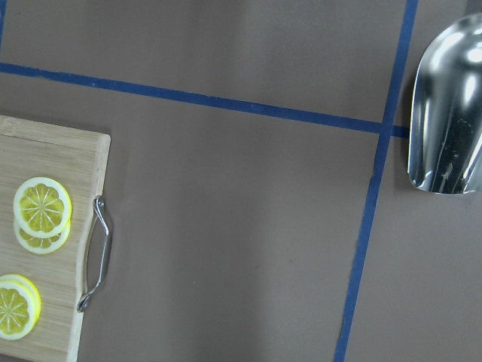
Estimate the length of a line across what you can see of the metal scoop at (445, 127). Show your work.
True span ≈ 13.3 cm
Endpoints: (445, 31), (445, 193)
Span in pixels = 193 − 31 = 162 px
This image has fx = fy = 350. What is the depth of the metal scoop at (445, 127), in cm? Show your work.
Distance = focal length × true span ÷ span in pixels = 350 × 13.3 ÷ 162 = 28.7 cm
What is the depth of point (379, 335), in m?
0.325
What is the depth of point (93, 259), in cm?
34.7
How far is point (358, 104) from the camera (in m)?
0.318
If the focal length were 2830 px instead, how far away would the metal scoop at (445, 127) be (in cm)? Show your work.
Distance = focal length × true span ÷ span in pixels = 2830 × 13.3 ÷ 162 = 232.3 cm
